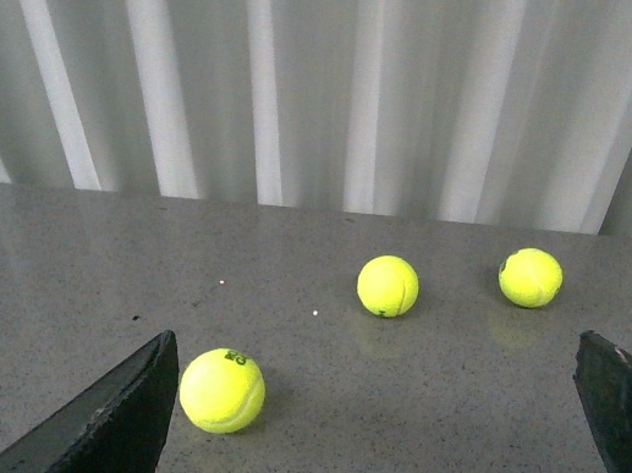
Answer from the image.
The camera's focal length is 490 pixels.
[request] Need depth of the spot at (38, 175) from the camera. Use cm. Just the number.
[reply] 81.8
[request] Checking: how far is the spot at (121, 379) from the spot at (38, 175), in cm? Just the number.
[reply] 86.0
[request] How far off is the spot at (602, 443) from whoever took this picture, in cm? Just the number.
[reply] 8.9
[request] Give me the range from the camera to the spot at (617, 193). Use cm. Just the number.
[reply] 72.5
